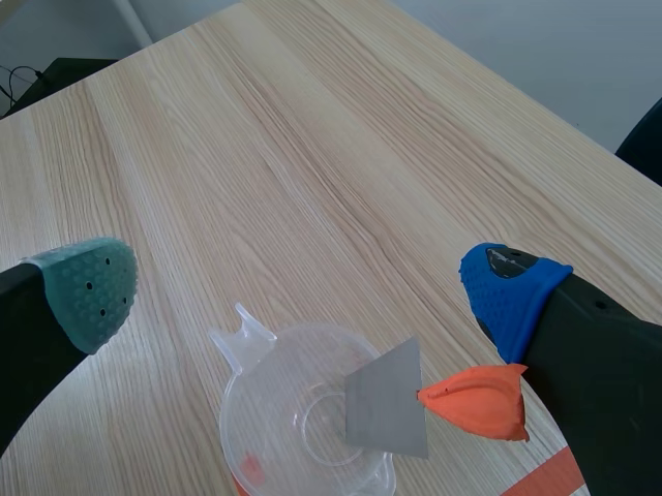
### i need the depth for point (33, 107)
Around 0.533 m.

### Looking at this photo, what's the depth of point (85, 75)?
Around 0.993 m.

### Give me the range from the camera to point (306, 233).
Around 0.374 m.

